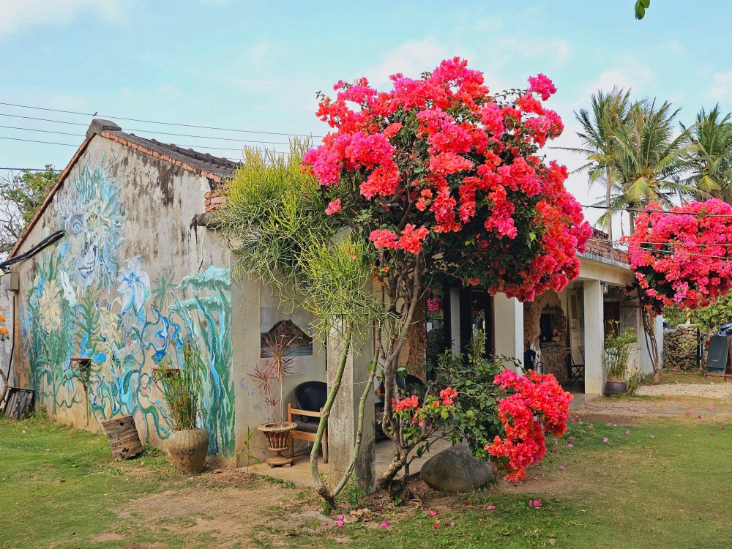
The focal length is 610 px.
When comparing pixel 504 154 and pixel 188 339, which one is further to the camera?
pixel 188 339

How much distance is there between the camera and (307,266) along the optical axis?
570 centimetres

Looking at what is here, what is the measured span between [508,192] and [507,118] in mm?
608

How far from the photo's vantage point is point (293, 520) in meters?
5.23

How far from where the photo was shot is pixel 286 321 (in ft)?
24.5

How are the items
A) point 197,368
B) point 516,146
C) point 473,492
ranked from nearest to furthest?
point 516,146, point 473,492, point 197,368

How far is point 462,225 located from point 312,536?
2780 mm

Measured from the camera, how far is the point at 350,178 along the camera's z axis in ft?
17.0

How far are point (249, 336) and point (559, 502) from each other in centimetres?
361

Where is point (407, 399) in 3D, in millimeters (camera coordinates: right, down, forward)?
(358, 1080, 5309)

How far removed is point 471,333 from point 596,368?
389 cm

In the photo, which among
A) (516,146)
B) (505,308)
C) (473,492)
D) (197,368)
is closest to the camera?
(516,146)

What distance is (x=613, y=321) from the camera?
46.0 ft

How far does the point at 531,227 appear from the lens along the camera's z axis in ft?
16.6

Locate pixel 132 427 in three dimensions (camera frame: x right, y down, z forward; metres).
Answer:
(-2.96, 1.94, 7.79)

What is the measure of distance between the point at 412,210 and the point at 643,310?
43.2ft

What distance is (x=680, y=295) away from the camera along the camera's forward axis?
47.9 feet

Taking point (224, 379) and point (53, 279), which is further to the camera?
point (53, 279)

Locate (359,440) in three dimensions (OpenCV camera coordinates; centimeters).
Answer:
(-6, 147, 543)

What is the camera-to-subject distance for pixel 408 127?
499 centimetres

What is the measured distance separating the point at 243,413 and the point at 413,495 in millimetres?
2125

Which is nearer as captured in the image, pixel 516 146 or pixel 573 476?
pixel 516 146

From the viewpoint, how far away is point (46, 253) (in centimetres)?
1059
